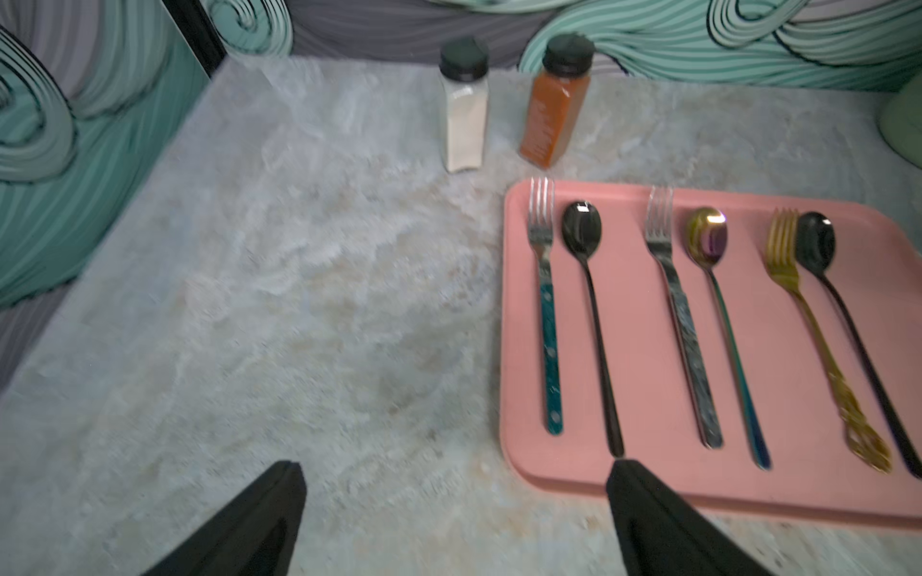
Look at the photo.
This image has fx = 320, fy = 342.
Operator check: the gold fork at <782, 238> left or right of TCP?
Right.

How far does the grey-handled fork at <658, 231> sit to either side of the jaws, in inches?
7.9 in right.

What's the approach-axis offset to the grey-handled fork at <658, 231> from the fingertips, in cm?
About 24.7 cm.

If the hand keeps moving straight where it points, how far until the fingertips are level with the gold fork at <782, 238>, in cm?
About 22.6 cm.

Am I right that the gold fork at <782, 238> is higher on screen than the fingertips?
Yes.

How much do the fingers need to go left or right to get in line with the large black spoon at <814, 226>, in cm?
33.0 cm right.

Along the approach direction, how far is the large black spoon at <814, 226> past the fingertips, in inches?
About 8.9 in.

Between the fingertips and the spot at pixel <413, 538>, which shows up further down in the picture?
The spot at pixel <413, 538>.

